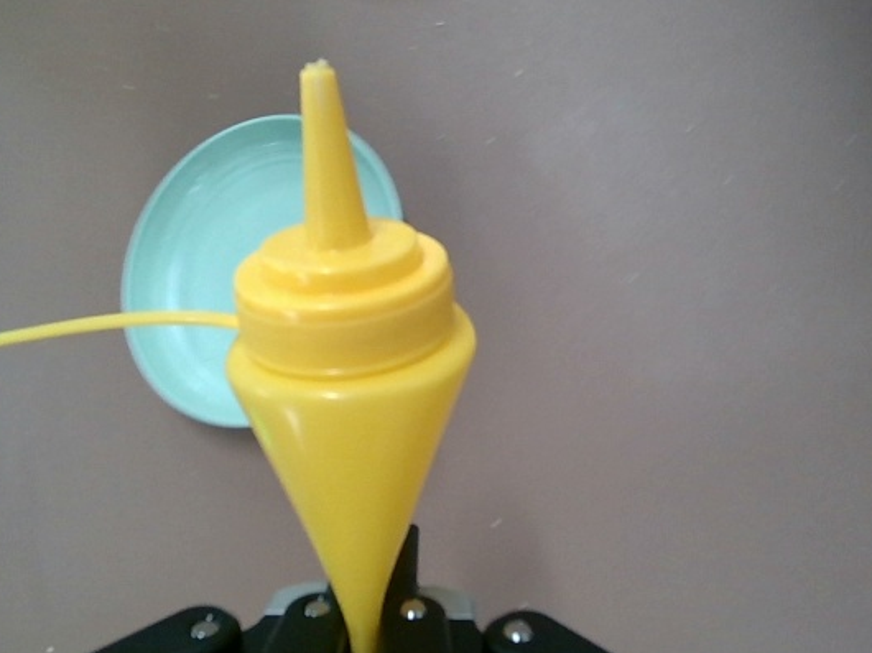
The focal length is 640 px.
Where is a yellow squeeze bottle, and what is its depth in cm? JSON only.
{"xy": [351, 354], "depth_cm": 10.2}
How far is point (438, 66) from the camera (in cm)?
40.8
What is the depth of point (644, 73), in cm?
36.3
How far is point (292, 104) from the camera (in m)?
0.440
